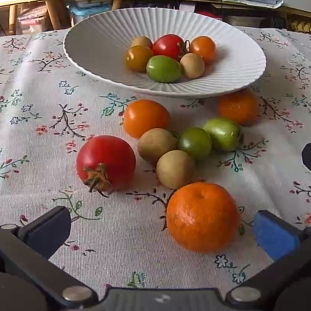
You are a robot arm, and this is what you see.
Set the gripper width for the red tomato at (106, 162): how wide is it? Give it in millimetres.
Looks like 39 millimetres.
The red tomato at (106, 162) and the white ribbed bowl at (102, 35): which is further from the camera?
The more distant is the white ribbed bowl.
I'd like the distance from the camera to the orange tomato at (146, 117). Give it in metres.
Somewhere near 0.22 metres.
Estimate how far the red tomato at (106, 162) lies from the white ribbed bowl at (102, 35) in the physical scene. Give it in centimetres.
Approximately 20 centimetres.
